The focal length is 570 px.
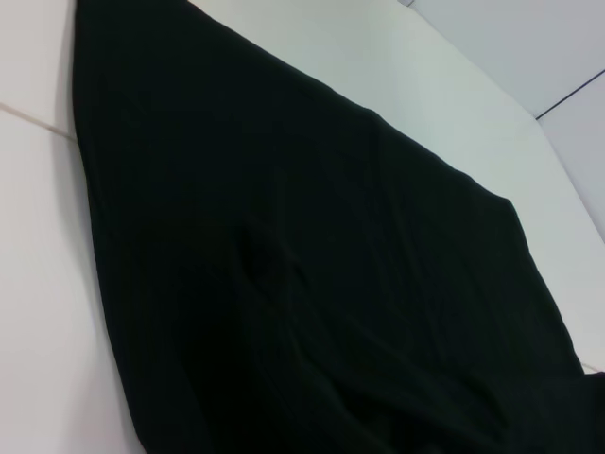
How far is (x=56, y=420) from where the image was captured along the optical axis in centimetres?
20.5

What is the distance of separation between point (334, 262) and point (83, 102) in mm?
176

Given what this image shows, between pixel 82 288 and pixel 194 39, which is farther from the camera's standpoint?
pixel 194 39

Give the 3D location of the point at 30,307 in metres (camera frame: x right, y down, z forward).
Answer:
(-0.101, 0.029, 0.221)

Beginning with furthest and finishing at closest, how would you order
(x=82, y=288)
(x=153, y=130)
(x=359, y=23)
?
(x=359, y=23) > (x=153, y=130) > (x=82, y=288)

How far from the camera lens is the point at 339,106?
0.503 m

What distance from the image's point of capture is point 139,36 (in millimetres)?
358

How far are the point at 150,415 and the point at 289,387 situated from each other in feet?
0.232

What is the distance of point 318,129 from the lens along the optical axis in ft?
1.496

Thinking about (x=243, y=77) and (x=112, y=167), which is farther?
(x=243, y=77)

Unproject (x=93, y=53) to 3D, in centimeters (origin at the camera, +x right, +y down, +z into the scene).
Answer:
(-11.2, -9.8, 32.1)

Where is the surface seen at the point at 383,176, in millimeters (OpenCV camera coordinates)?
(74, -46, 490)

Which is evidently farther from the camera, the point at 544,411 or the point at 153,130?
the point at 544,411

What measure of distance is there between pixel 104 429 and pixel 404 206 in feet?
1.084

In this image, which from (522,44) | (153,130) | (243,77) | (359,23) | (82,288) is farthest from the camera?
(522,44)

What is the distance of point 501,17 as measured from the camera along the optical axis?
3.022 feet

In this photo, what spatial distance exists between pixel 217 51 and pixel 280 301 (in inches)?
8.02

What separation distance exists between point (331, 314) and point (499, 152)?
555 mm

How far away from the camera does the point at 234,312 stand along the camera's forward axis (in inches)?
10.92

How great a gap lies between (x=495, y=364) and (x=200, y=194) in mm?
272

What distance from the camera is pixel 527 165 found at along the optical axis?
0.866m

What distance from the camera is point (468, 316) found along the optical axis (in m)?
0.458

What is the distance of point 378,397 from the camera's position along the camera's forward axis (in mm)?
319
